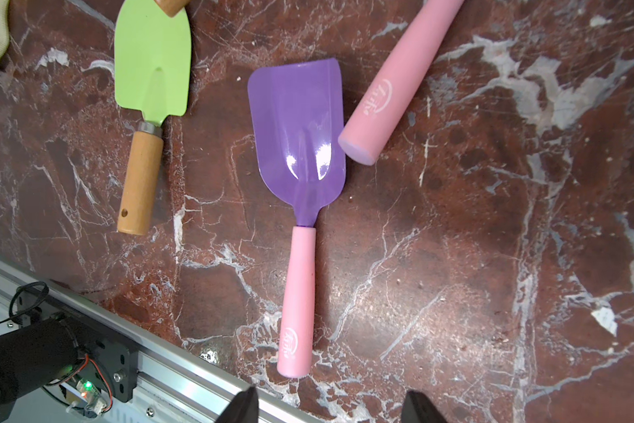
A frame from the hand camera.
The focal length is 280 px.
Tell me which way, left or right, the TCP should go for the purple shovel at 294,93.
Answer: Aligning the TCP with the purple shovel at 294,93 requires a shift to the left.
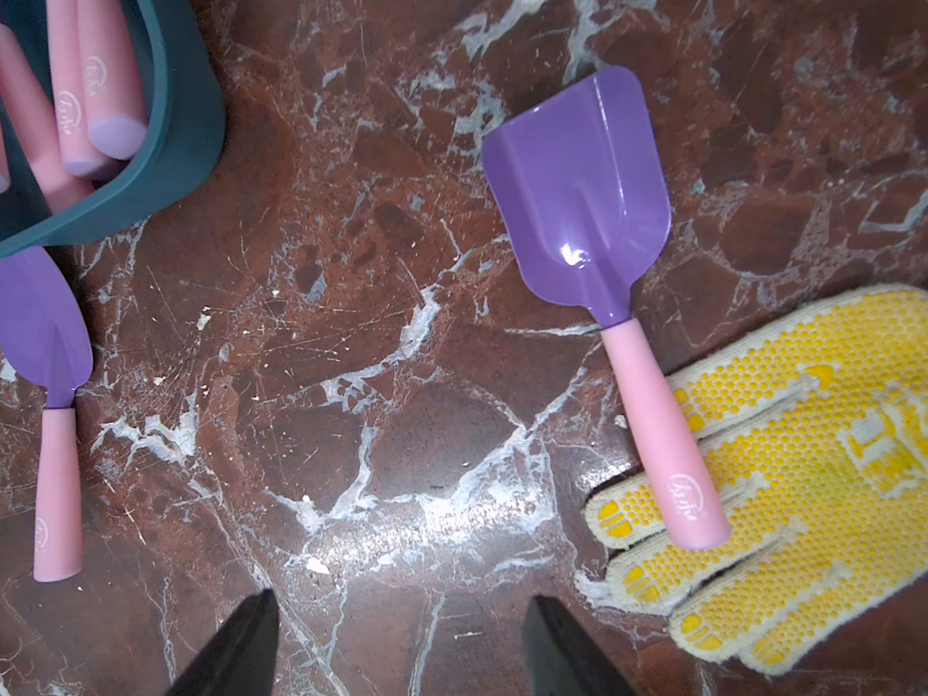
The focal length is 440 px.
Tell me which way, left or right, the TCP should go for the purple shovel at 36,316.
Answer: Aligning the TCP with the purple shovel at 36,316 requires a shift to the left.
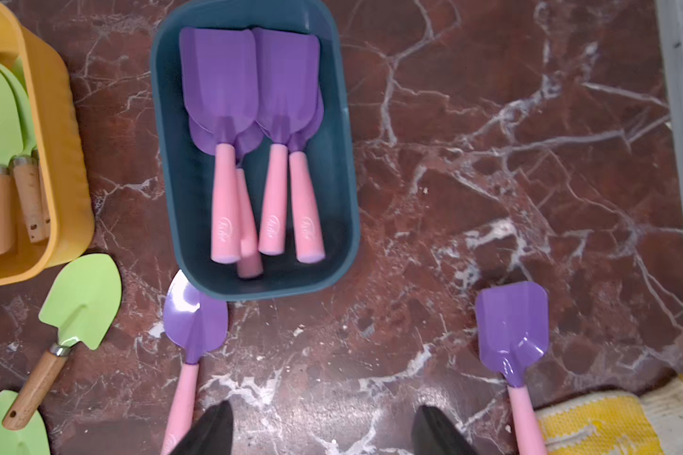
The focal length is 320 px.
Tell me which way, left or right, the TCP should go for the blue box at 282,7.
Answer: Aligning the TCP with the blue box at 282,7 requires a shift to the left.
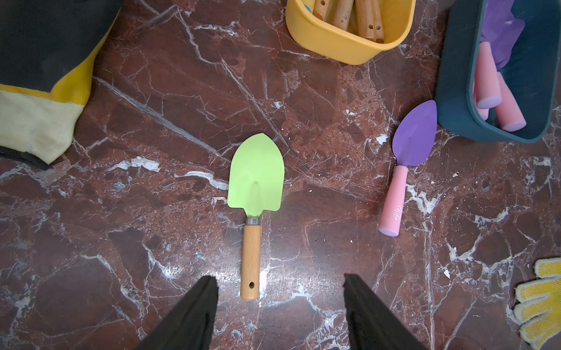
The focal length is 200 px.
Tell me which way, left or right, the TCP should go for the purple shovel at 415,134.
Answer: Aligning the TCP with the purple shovel at 415,134 requires a shift to the right.
